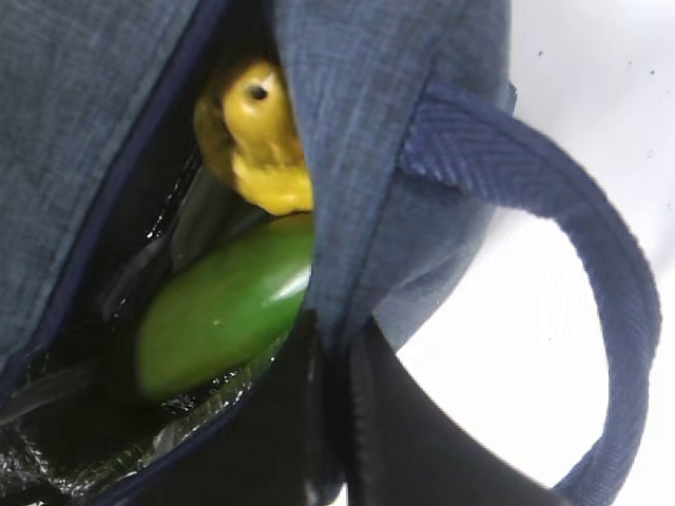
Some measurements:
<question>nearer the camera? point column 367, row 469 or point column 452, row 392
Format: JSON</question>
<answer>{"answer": "point column 367, row 469"}</answer>
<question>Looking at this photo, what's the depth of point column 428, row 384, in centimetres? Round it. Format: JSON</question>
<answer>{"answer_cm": 27}</answer>
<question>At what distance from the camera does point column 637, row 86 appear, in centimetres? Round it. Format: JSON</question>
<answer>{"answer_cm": 24}</answer>
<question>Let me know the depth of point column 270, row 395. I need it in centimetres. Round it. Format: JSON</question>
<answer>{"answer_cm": 8}</answer>
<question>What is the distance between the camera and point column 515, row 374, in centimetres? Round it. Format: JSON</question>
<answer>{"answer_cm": 26}</answer>
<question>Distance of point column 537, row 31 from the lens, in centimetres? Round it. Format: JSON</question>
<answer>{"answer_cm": 26}</answer>
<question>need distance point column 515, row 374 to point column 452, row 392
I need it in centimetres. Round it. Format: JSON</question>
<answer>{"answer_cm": 3}</answer>
